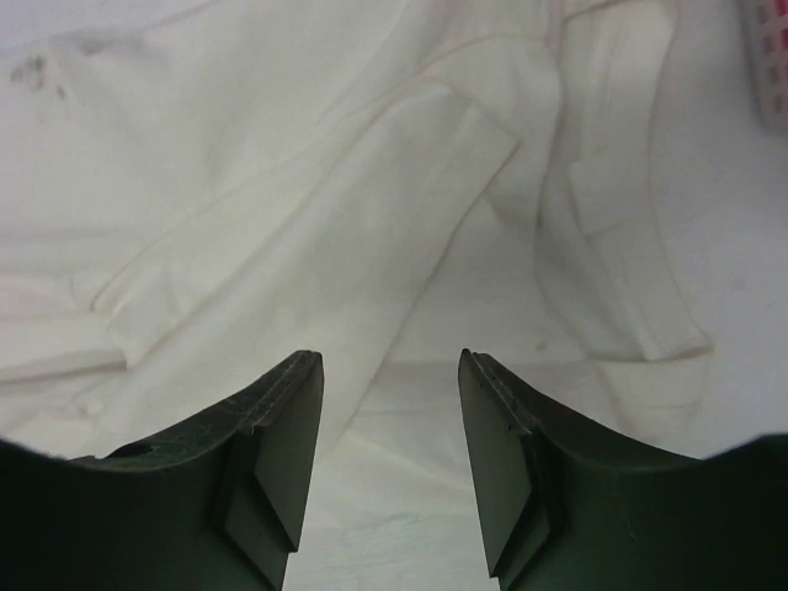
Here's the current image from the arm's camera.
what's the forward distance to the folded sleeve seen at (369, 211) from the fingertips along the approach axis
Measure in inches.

The folded sleeve seen at (369, 211) is 3.2 in ahead.

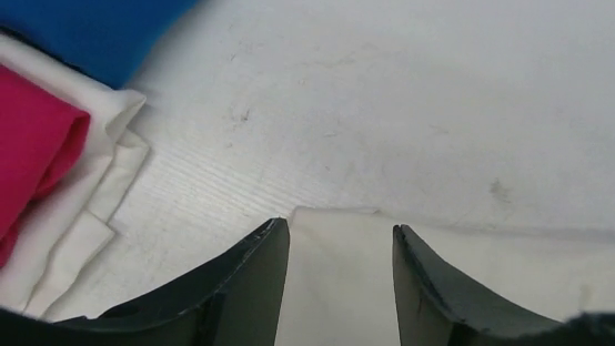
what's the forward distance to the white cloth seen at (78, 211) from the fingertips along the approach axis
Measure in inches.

The white cloth seen at (78, 211) is 2.6 in ahead.

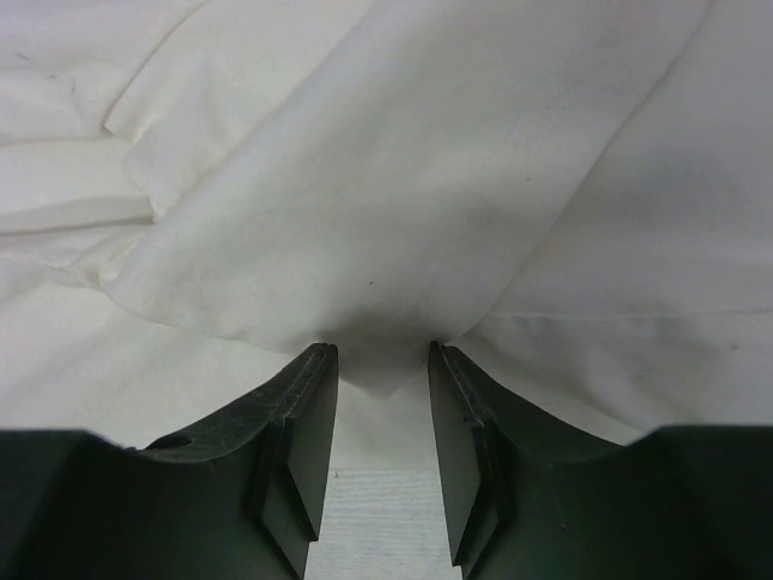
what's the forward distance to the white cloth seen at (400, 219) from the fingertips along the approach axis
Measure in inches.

The white cloth seen at (400, 219) is 0.9 in ahead.

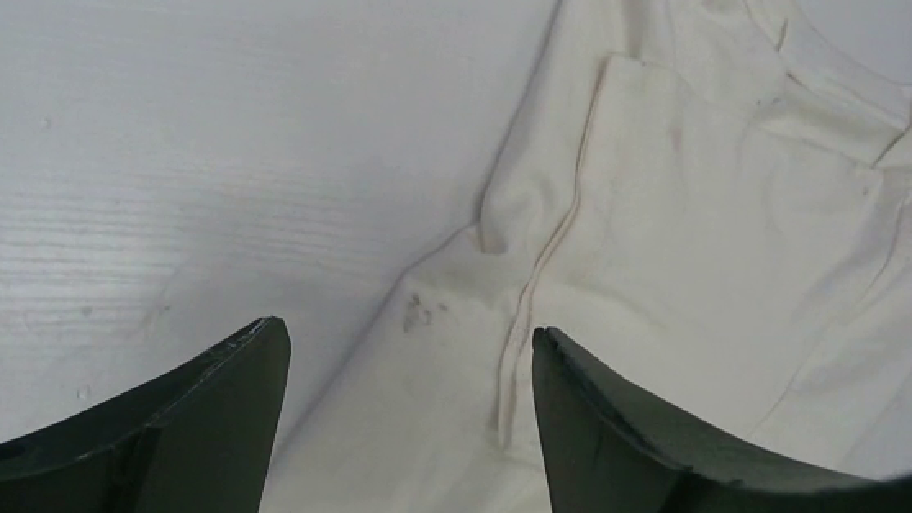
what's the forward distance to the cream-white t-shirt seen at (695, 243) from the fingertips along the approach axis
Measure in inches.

The cream-white t-shirt seen at (695, 243) is 4.9 in ahead.

